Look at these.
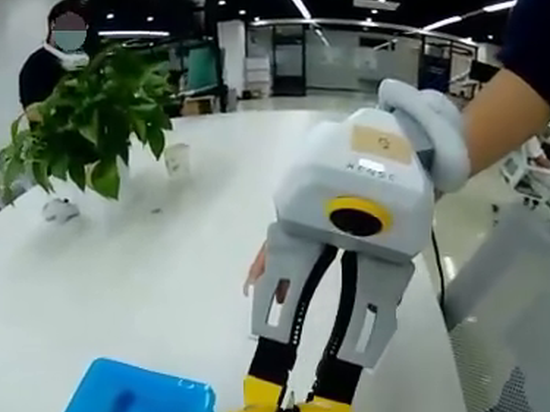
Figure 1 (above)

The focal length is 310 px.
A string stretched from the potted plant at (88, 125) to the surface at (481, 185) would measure 3594 mm.
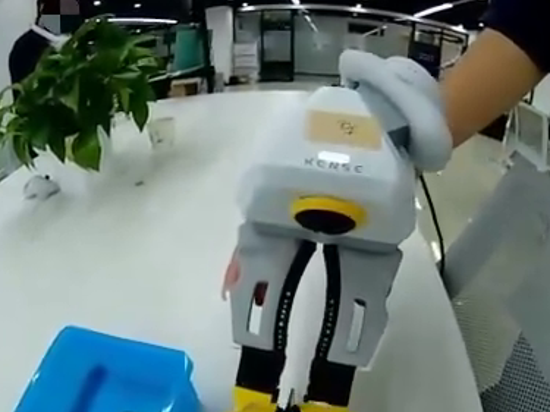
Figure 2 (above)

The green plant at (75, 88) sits 385 mm from the camera.
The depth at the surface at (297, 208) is 113 mm.
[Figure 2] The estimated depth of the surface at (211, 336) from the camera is 256 mm.
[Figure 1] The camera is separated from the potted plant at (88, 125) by 427 mm.
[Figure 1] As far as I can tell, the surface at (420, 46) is 5342 mm from the camera.
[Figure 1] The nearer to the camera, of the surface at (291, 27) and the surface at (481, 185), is the surface at (481, 185).
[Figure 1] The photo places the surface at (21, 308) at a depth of 349 mm.
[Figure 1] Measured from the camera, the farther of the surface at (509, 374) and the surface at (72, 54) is the surface at (72, 54).
